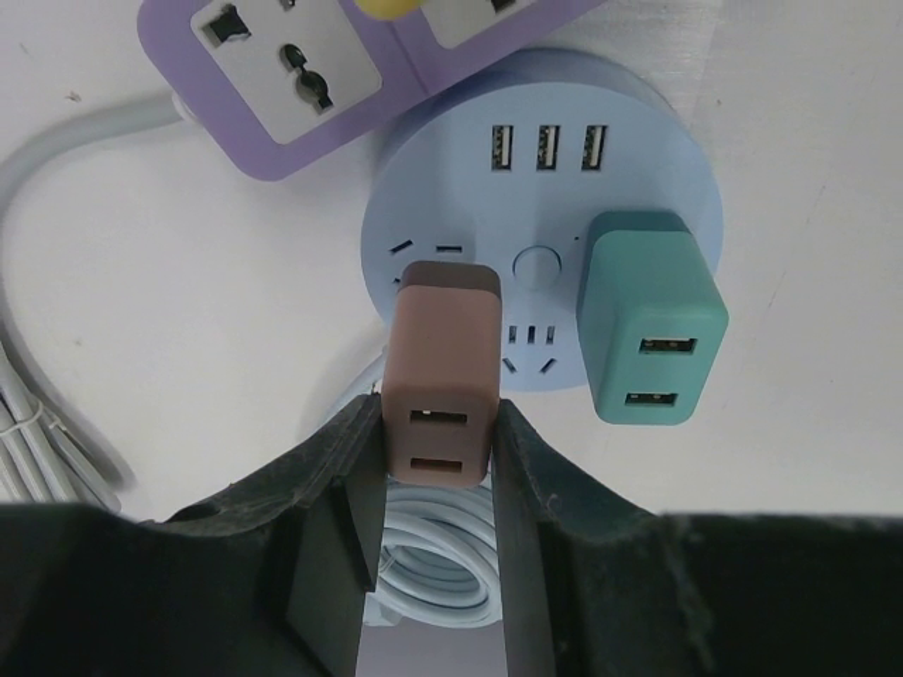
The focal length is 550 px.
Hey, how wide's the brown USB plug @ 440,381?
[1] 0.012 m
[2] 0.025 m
2
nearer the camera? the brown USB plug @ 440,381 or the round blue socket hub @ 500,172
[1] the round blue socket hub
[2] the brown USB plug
2
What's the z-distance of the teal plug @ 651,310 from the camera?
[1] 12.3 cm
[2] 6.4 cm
1
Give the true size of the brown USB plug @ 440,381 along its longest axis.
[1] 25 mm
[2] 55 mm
2
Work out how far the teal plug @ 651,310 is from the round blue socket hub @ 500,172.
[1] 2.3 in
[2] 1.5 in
1
